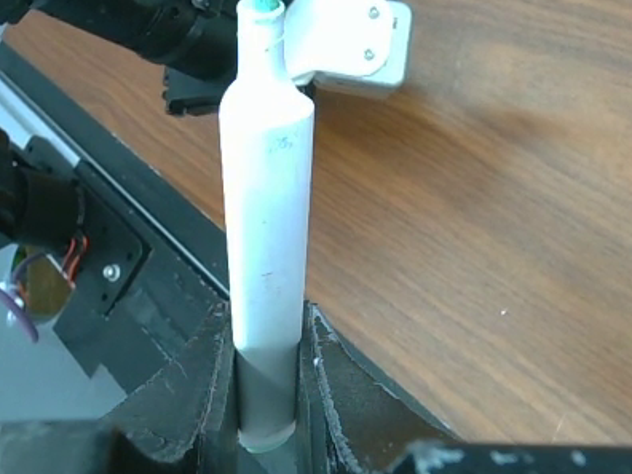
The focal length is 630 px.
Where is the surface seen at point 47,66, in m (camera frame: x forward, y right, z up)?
(0.607, -0.268, 0.170)

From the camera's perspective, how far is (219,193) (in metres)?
0.466

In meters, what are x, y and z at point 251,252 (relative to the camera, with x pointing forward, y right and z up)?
(0.101, -0.011, -0.003)

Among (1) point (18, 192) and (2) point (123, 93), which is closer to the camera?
(1) point (18, 192)

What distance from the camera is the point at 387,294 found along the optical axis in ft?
1.267

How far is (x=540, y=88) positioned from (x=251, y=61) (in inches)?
12.35

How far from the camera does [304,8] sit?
29.0 cm

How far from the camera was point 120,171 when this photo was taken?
1.731ft

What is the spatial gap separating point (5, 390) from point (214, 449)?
1.808ft

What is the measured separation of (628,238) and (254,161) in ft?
0.952

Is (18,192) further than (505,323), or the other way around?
(18,192)

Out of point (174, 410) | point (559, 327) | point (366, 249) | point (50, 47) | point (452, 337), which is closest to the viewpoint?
point (174, 410)

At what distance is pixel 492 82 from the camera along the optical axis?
37.7 centimetres

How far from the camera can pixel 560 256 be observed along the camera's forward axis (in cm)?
34.1

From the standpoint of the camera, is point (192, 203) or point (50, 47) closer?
point (192, 203)

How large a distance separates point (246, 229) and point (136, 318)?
0.407 meters

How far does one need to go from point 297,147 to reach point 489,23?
333mm

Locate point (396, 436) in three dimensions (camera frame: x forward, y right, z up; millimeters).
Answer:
(77, 10, -24)

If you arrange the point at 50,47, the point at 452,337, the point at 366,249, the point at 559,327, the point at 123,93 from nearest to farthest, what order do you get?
the point at 559,327 < the point at 452,337 < the point at 366,249 < the point at 123,93 < the point at 50,47

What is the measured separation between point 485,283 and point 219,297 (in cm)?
19.0

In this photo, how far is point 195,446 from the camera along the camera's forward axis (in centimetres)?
7.0

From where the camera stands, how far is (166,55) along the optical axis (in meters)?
0.311

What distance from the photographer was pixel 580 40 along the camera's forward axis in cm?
35.6
